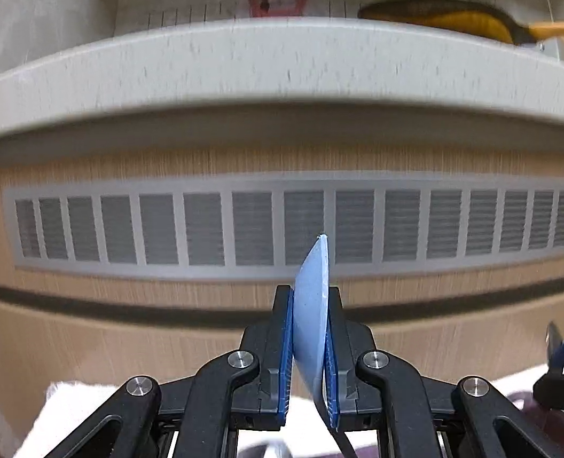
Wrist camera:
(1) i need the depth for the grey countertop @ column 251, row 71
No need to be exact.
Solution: 195 millimetres
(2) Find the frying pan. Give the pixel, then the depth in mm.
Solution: column 454, row 18, 355 millimetres
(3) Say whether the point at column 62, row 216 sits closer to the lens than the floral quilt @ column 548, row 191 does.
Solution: Not in this picture
